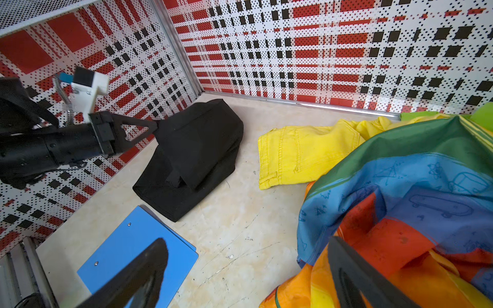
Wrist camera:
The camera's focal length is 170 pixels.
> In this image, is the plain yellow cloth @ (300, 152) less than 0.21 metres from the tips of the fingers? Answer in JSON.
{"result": false}
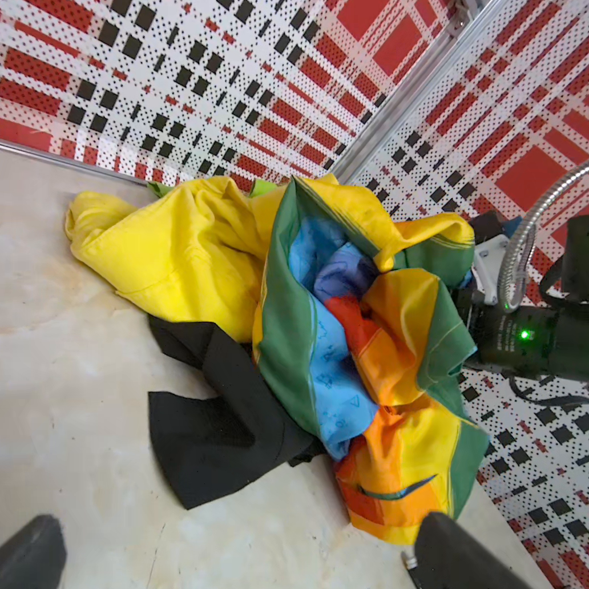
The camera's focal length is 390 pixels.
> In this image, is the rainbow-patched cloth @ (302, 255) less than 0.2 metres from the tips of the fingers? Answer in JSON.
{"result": false}
